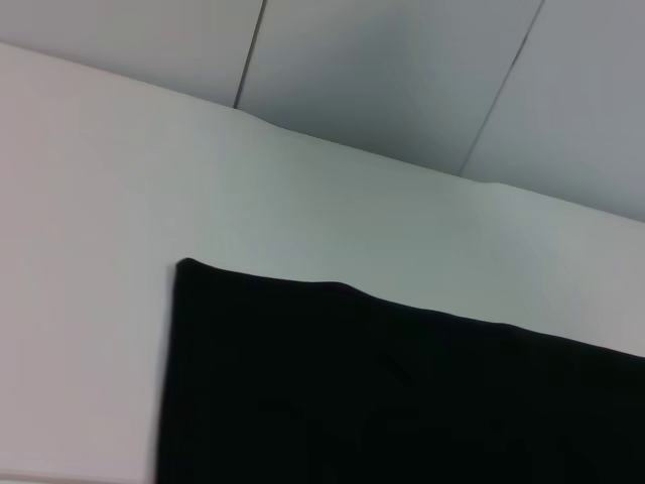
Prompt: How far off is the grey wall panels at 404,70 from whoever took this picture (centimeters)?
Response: 86.7

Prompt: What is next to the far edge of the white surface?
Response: Grey panels with thin dark seams between them are next to the far edge of the white surface.

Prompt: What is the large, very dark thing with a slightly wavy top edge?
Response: a black cloth-like object

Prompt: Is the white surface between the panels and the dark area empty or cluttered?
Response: empty

